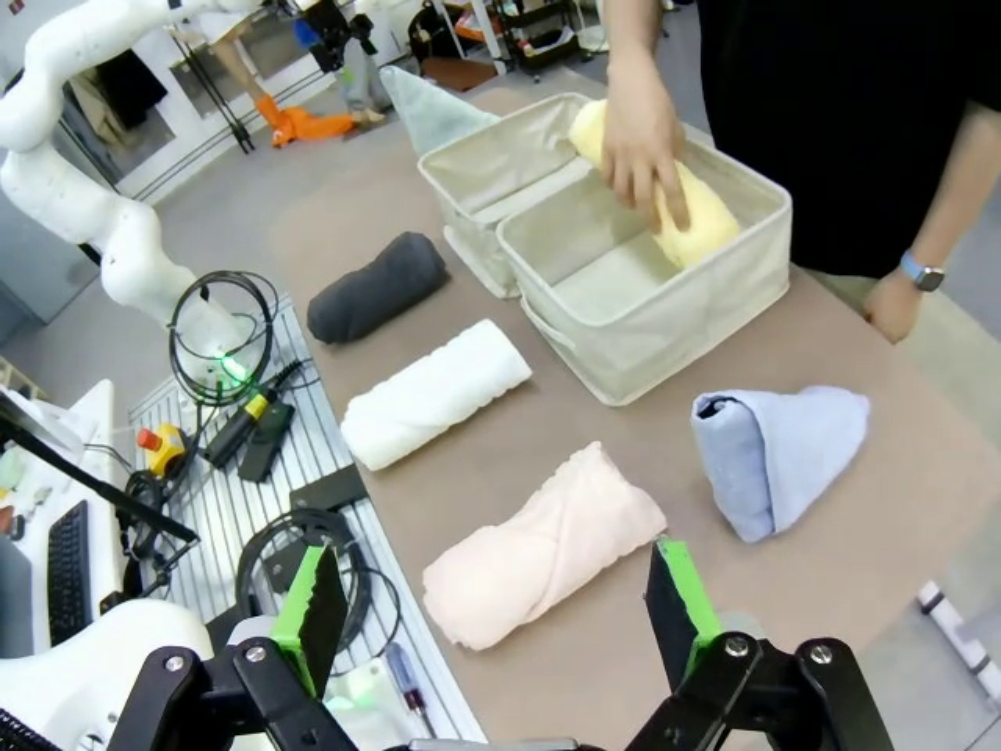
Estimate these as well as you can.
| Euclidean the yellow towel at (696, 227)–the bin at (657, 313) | 12.3 centimeters. |
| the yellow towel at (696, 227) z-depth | 56.5 centimeters. |
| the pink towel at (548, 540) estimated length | 21.1 centimeters. |
